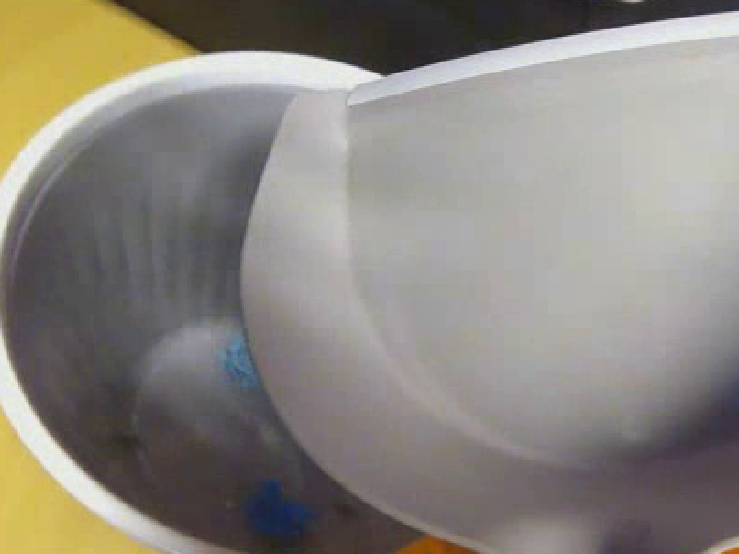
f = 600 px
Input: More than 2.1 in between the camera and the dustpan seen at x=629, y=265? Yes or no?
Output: yes
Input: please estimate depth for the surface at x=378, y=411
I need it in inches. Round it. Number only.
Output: 6
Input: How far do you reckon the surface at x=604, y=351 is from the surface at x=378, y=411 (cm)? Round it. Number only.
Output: 6
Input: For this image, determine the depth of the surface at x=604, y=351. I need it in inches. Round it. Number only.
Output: 5
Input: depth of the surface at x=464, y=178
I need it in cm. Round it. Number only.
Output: 16
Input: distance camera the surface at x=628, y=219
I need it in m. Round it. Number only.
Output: 0.13
